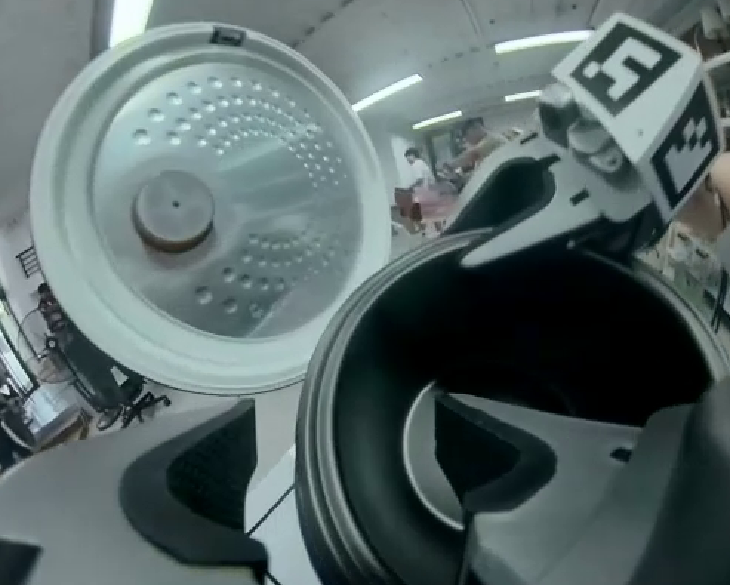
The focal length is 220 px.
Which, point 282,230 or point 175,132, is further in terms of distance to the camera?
point 282,230

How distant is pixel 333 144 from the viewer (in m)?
0.187

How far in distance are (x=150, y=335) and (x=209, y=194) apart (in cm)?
8.0

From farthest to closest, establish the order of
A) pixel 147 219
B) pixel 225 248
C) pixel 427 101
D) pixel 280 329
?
pixel 427 101, pixel 280 329, pixel 225 248, pixel 147 219

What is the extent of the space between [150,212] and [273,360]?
107mm

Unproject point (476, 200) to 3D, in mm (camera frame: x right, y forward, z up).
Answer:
(86, 158, 71)

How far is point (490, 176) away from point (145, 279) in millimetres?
228

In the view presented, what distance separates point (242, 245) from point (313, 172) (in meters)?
0.092

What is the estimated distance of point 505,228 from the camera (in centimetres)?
13.1

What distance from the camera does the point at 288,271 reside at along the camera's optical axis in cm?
15.2

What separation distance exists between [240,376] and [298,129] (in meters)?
0.188

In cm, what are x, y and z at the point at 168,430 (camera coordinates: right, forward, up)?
(-5.6, 4.5, -4.1)

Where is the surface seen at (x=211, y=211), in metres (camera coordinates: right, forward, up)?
(-0.082, 0.101, 0.044)

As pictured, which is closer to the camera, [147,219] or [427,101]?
[147,219]

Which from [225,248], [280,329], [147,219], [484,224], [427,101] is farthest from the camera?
[427,101]

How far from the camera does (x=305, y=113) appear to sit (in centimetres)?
15.9

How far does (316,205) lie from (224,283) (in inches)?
3.91

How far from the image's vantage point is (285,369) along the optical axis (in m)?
0.132

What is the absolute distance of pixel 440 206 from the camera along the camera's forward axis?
214.6 centimetres

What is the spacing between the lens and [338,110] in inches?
7.06

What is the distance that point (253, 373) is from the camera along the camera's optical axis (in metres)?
0.116

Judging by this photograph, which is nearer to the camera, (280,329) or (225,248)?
(225,248)

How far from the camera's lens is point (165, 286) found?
8.9 cm
